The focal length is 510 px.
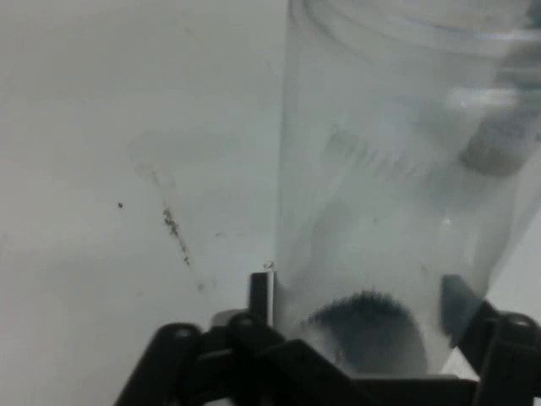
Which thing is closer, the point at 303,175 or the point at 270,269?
the point at 270,269

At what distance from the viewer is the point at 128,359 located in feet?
0.763

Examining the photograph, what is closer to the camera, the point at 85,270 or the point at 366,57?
the point at 85,270

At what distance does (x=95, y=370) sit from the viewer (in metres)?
0.229

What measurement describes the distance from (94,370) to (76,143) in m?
0.146

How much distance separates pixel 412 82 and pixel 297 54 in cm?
8.2

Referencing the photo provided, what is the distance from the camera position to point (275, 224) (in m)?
0.277

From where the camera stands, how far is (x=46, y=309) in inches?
9.74

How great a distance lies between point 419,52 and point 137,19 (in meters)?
0.213

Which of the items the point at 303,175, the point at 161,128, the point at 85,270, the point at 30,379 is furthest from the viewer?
the point at 161,128

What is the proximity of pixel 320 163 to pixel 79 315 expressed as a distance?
0.151 metres

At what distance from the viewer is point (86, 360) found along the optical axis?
0.232 meters

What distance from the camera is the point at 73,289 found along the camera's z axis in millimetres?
254

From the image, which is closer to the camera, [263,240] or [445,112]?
[263,240]

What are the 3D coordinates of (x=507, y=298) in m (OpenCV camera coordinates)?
(0.116, 0.047, 0.254)

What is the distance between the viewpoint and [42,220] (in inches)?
10.99

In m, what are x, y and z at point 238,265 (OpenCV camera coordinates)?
(-0.016, 0.032, 0.263)

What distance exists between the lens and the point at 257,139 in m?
0.318

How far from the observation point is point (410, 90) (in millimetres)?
320

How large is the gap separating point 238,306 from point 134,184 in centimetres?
9.9

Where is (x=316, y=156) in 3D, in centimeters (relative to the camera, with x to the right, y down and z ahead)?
(2.7, -2.7, 30.0)

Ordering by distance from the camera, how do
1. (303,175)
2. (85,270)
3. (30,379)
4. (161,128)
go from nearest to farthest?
(30,379)
(85,270)
(303,175)
(161,128)

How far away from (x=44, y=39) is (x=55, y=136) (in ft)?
0.344
